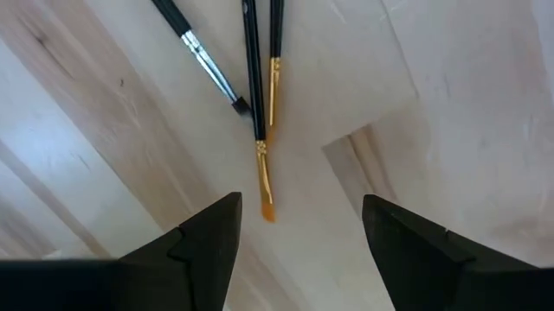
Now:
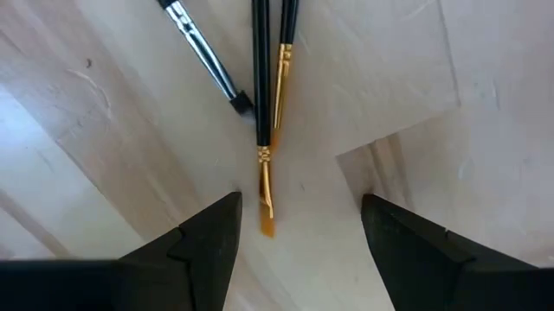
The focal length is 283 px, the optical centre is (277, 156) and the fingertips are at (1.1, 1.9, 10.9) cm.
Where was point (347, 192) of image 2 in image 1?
[334, 178]
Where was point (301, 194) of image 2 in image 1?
[296, 182]
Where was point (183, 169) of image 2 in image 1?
[196, 166]
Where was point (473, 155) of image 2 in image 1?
[437, 140]
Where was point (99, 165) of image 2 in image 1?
[129, 167]
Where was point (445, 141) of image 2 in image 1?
[412, 130]
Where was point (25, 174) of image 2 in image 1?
[70, 178]
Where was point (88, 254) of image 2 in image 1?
[115, 250]
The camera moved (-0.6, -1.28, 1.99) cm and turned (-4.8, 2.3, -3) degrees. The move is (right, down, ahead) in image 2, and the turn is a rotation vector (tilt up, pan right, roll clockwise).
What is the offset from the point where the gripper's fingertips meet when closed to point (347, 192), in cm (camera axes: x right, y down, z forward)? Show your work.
Match in image 1: (334, 178)
Lens distortion: small
With the camera's turn undone = (334, 178) rotated by (4.8, -2.3, 3) degrees = (321, 157)
Disparity in y = 157 − 192 = -35 px
Pixels from centre = 157 − 156 = 1 px
Depth = (focal length × move down − pixels from centre × move ahead) ÷ disparity = (283 × (-1.28) − 1 × 1.99) ÷ (-35) = (-362.24 − 1.99) ÷ (-35) = -364.23 ÷ (-35) = 10.4 cm
Right of the camera = (x − centre x) × depth ÷ focal length = (347 − 277) × 10.4 ÷ 283 = 2.6 cm
Down from the camera = (y − centre y) × depth ÷ focal length = (192 − 156) × 10.4 ÷ 283 = 1.3 cm
From the fingertips = (right, down, depth) − fingertips = (2.6, 1.3, 10.4) − (1.1, 1.9, 10.9) = (1.5, -0.6, -0.5) cm
Would the fingertips close on that exact spot? yes
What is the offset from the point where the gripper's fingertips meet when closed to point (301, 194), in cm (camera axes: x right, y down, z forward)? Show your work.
Match in image 1: (296, 182)
Lens distortion: small
With the camera's turn undone = (296, 182) rotated by (4.8, -2.3, 3) degrees = (284, 159)
Disparity in y = 159 − 194 = -35 px
Pixels from centre = 159 − 156 = 3 px
Depth = (focal length × move down − pixels from centre × move ahead) ÷ disparity = (283 × (-1.28) − 3 × 1.99) ÷ (-35) = (-362.24 − 5.97) ÷ (-35) = -368.21 ÷ (-35) = 10.5 cm
Right of the camera = (x − centre x) × depth ÷ focal length = (301 − 277) × 10.5 ÷ 283 = 0.9 cm
Down from the camera = (y − centre y) × depth ÷ focal length = (194 − 156) × 10.5 ÷ 283 = 1.4 cm
From the fingertips = (right, down, depth) − fingertips = (0.9, 1.4, 10.5) − (1.1, 1.9, 10.9) = (-0.2, -0.5, -0.4) cm
Would the fingertips close on that exact spot? yes
